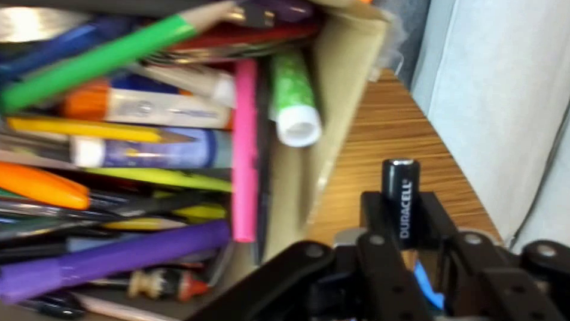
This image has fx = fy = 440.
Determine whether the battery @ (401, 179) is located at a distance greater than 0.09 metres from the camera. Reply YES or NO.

YES

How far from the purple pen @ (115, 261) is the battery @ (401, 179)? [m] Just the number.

0.157

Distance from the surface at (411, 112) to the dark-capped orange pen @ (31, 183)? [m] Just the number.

0.247

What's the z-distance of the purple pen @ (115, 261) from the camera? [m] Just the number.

0.232

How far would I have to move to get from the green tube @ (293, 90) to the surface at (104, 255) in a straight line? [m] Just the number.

0.127

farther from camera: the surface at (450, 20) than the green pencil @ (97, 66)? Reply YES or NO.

YES

